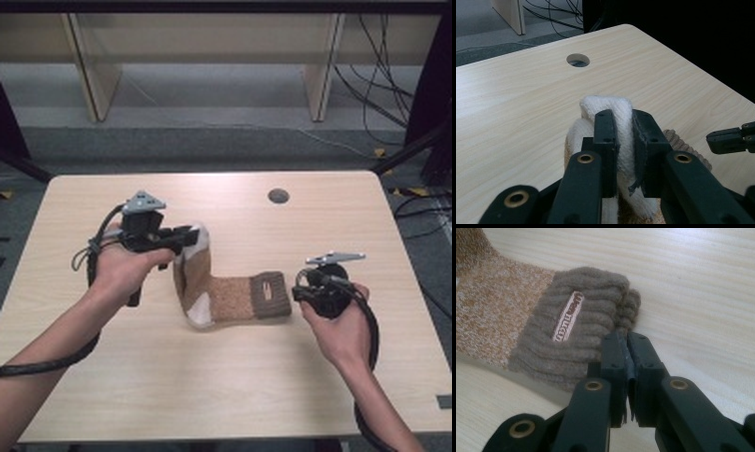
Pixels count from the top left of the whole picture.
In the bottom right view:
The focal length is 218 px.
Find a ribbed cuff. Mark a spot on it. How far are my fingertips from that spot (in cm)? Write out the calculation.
Where the fingertips would meet: at (620, 347), depth ≈ 11.2 cm
Ribbed cuff: at (581, 315), depth ≈ 14.6 cm
Ahead = object depth − fingertip depth = 14.6 − 11.2 = 3.4 cm
Right of the fingertips ≈ -2.3 cm
Down from the fingertips ≈ -1.9 cm
Straight-line distance = √(ahead² + right² + down²) = √(3.4² + (-2.3)² + (-1.9)²) = 4.5 cm
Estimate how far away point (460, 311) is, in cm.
17.7
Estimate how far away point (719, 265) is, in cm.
18.4
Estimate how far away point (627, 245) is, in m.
0.208
